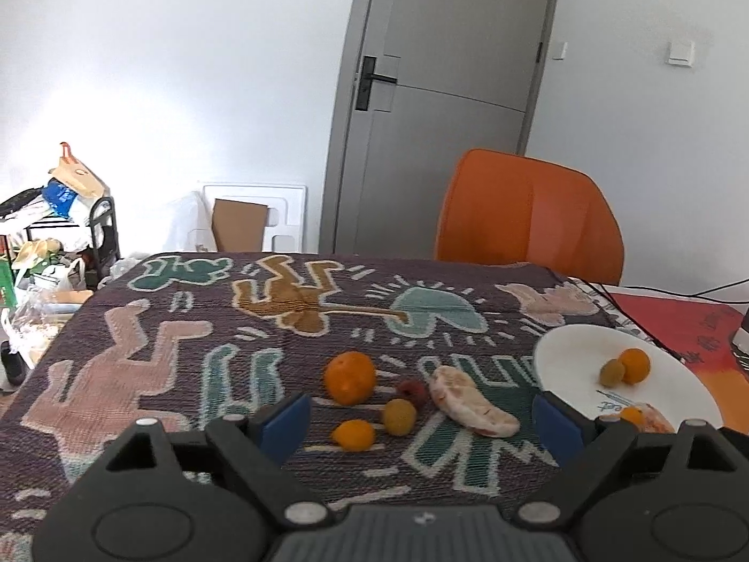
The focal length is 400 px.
Operator: Camera distance of the patterned cloth located at <161, 352>? I need it in cm. Roughly is fine.
Robot: around 30 centimeters
Operator: Planning a pinch grasp: is the small orange fruit located at <353, 435> narrower than the 4 centimeters finger gap? (Y/N)
Robot: Y
